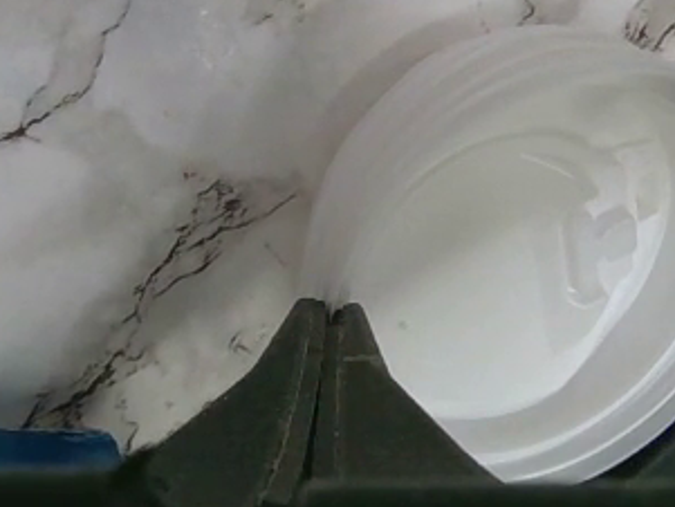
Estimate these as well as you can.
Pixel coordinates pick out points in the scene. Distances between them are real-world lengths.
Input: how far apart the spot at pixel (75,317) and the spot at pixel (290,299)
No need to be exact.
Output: 0.04 m.
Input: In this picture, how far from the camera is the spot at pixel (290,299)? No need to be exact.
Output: 0.18 m.
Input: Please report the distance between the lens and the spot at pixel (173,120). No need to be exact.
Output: 0.16 m.
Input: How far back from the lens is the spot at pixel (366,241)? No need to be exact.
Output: 0.15 m.
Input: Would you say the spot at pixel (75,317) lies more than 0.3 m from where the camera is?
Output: No.
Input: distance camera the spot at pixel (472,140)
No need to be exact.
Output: 0.16 m.
